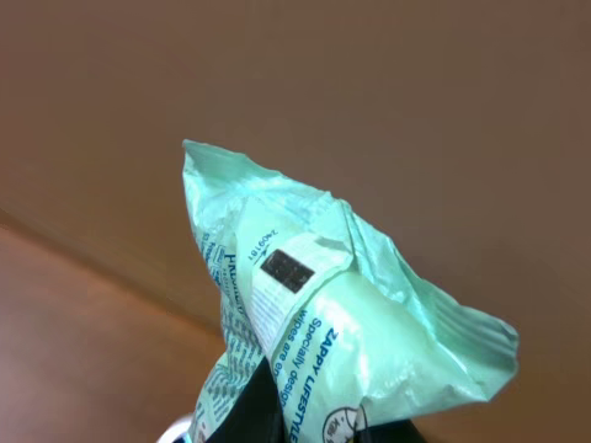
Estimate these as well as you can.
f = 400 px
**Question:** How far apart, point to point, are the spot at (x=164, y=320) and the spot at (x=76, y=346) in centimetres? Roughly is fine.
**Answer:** The straight-line distance between the spot at (x=164, y=320) and the spot at (x=76, y=346) is 7 cm.

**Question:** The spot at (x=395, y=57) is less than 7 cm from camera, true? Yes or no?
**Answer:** no

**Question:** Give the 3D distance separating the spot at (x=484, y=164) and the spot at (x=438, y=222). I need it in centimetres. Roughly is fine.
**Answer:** The distance of the spot at (x=484, y=164) from the spot at (x=438, y=222) is about 4 cm.

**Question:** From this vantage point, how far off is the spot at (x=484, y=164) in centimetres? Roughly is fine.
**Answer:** The spot at (x=484, y=164) lies at roughly 19 cm from the camera.

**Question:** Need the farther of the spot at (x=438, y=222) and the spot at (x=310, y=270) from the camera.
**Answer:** Checking the spot at (x=438, y=222) against the spot at (x=310, y=270), the farther from the camera turns out to be the spot at (x=438, y=222).

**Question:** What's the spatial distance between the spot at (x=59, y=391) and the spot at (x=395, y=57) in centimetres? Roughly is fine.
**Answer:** The spot at (x=395, y=57) lies at a distance from the spot at (x=59, y=391) of about 34 cm.

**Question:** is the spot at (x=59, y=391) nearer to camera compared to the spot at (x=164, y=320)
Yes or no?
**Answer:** yes

